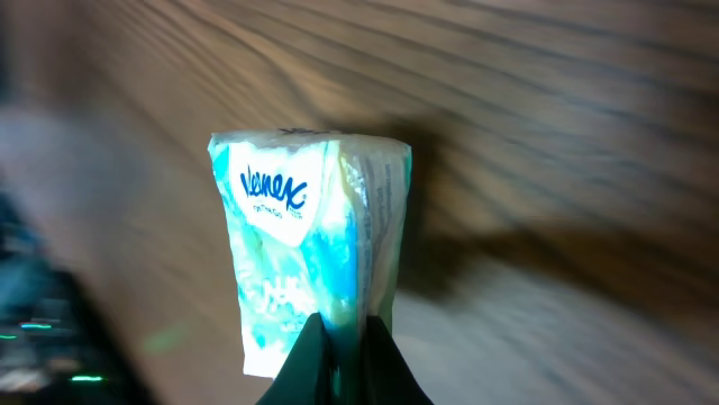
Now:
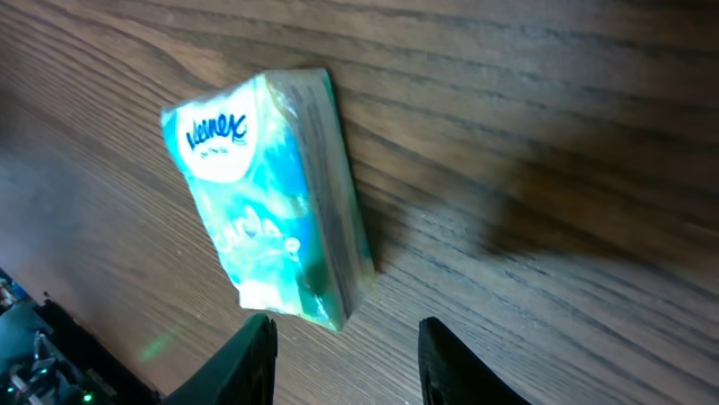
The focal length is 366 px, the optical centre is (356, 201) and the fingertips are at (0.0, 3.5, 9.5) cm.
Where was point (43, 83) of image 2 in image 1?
[137, 69]
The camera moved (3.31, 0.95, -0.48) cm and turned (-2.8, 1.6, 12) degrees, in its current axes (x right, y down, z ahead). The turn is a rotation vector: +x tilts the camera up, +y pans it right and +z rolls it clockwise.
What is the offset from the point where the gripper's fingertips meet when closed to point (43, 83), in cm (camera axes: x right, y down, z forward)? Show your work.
Same point in image 1: (137, 69)
Lens distortion: small
Corrected for the turn = (137, 69) rotated by (2.8, -1.6, -12) degrees = (94, 98)
Shift in x = 94 - 43 = 51 px
Pixels from centre = 94 - 356 = -262 px
Depth = (focal length * move right - pixels from centre * move ahead) / shift = (366 * 3.31 - (-262) * (-0.48)) / 51 = (1211.46 - 125.76) / 51 = 1085.7 / 51 = 21.3 cm
Right of the camera: about -18.5 cm
Down from the camera: about -6.9 cm
Offset = (right, down, depth) - fingertips = (-18.5, -6.9, 21.3) - (0.0, 3.5, 9.5) = (-18.5, -10.4, 11.8) cm
Would closing now pinch that exact spot? no
